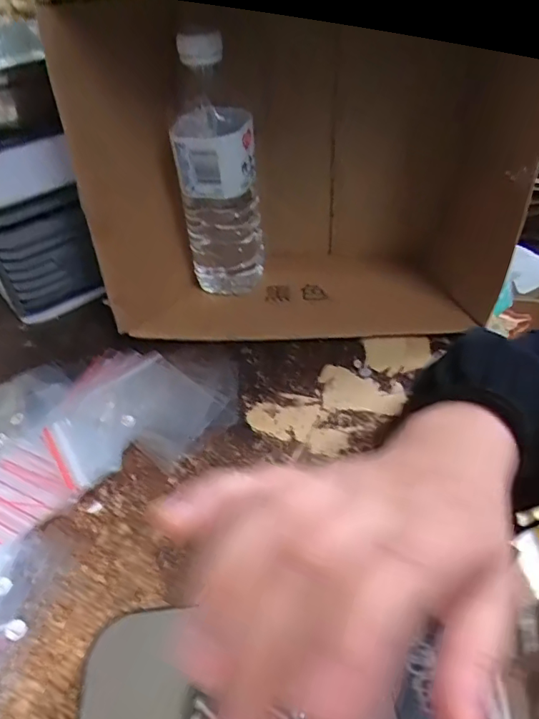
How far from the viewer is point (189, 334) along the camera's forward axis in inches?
18.12

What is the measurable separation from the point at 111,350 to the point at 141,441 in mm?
106

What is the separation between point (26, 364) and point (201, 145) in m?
0.244

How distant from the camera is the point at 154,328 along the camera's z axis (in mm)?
454

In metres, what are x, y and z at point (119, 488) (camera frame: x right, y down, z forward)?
(-0.104, 0.089, 0.362)

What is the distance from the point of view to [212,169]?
409 mm

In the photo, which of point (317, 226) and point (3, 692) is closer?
point (3, 692)

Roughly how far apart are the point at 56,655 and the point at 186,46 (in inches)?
15.79

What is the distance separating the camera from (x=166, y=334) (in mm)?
458

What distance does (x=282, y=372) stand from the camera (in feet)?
1.436

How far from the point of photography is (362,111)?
0.275 metres

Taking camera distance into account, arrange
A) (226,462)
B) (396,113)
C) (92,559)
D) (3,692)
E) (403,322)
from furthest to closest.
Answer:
(403,322), (226,462), (92,559), (3,692), (396,113)

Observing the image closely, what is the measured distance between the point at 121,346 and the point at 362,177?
24.7 cm

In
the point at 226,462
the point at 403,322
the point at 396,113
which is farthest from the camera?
the point at 403,322

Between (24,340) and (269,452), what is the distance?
0.266 meters

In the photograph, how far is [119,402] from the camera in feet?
1.336

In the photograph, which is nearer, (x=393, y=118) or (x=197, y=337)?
(x=393, y=118)

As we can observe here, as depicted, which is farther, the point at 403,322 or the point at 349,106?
the point at 403,322

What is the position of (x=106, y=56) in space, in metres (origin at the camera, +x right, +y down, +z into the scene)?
(-0.118, -0.219, 0.378)

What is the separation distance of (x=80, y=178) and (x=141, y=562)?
10.55 inches

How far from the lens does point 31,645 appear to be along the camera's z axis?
11.41 inches

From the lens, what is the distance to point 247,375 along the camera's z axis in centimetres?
43.3

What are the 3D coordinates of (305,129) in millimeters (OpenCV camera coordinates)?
(28, -178, 406)
